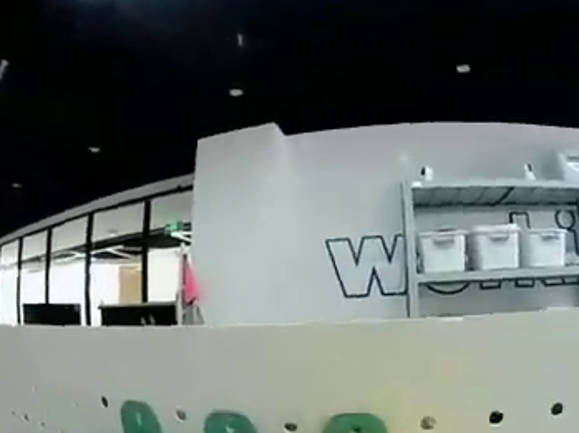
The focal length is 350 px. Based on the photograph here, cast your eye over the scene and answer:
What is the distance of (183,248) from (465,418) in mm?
3589

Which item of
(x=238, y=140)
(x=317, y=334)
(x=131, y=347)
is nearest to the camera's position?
(x=317, y=334)

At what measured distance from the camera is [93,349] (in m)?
0.151

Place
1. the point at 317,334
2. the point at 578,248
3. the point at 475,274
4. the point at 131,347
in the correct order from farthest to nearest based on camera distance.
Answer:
the point at 578,248 → the point at 475,274 → the point at 131,347 → the point at 317,334

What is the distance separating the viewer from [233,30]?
2074mm

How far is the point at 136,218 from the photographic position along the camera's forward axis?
12.473ft

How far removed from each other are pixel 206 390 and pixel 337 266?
8.154 ft

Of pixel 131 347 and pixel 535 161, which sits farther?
pixel 535 161

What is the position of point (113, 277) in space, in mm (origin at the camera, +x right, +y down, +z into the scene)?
(-2105, 611, 3755)

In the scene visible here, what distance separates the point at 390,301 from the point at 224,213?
4.745 ft

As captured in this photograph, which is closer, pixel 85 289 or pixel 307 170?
pixel 307 170

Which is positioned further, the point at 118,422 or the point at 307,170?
the point at 307,170

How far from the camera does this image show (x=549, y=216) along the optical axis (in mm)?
2167

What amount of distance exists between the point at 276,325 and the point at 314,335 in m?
0.015

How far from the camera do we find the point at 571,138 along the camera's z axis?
2.211 m

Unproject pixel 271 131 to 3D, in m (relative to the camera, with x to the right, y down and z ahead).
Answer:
(-0.165, -0.708, 2.876)

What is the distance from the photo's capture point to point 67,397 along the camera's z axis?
0.153 m

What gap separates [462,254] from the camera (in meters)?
1.834

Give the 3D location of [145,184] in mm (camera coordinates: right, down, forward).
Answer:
(-1660, -420, 3808)

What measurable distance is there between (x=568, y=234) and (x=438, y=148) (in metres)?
1.238

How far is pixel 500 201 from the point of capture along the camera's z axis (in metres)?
2.164

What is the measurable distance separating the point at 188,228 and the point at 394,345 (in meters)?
3.576

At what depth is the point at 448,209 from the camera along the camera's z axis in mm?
2340
